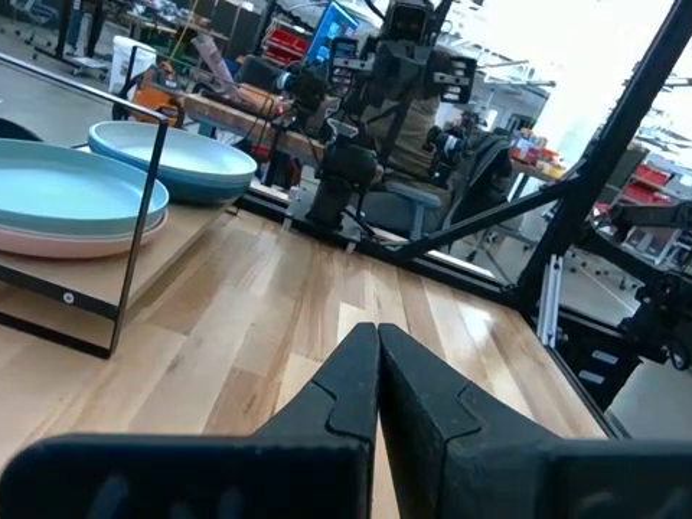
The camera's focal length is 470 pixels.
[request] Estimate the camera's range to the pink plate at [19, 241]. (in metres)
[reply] 0.305
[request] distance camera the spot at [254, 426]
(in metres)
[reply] 0.337
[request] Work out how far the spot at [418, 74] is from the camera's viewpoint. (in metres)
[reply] 0.533
